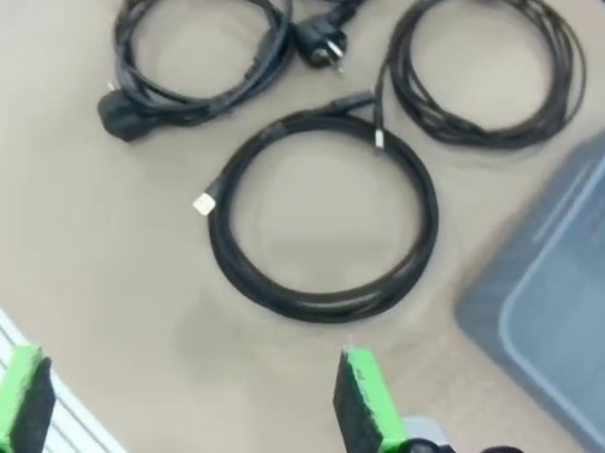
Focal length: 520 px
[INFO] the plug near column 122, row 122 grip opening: 3.0 cm.
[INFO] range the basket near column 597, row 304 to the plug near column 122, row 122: 40.9 cm.
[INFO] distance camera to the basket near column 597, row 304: 36.1 cm.
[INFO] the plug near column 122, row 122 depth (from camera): 37.9 cm.
